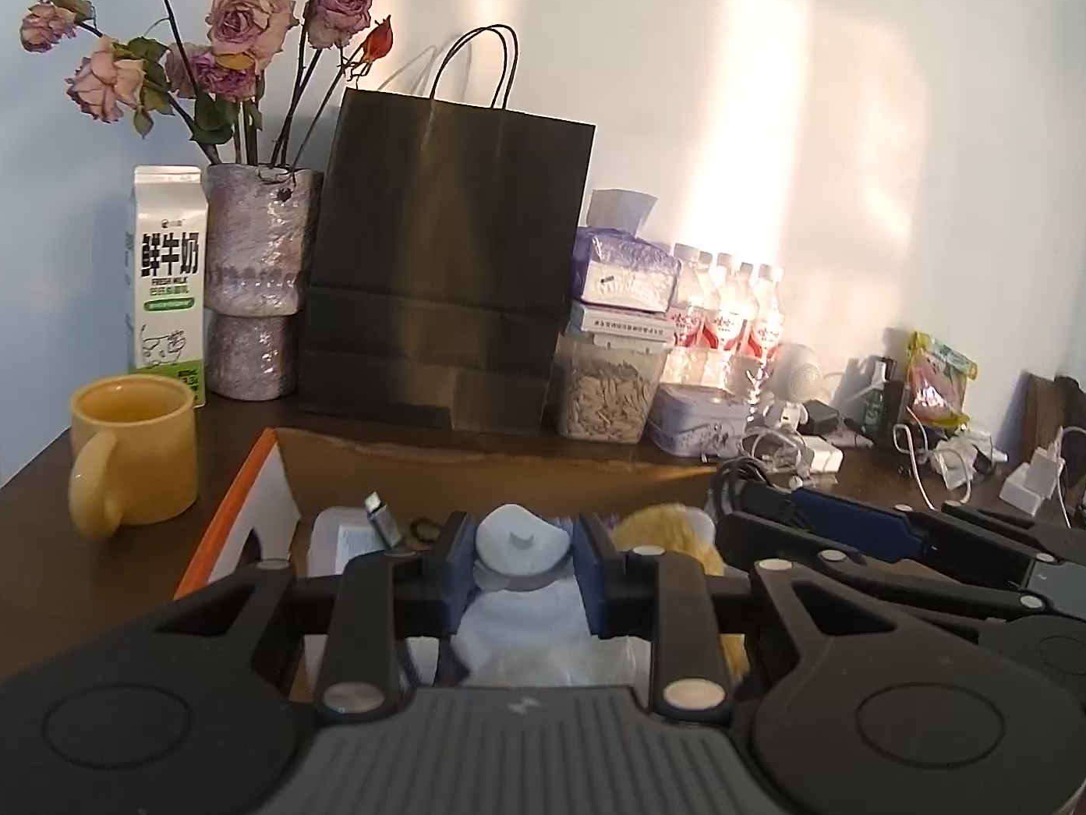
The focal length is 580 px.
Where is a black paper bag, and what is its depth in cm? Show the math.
Position in the image: (436, 305)
Edge pixels: (320, 205), (572, 243)
Size in the image = sqrt((572 - 320)**2 + (243 - 205)**2) = 255 px
Physical size ~ 25.3 cm
Depth = focal length * physical size / size in the image = 580 * 25.3 / 255 = 57.5 cm
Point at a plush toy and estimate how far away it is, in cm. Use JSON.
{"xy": [666, 526], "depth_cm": 27.3}
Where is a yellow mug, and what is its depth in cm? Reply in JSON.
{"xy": [129, 456], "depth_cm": 30.6}
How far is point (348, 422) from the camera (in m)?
0.577
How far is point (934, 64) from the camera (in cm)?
67.8
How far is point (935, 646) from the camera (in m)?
0.059
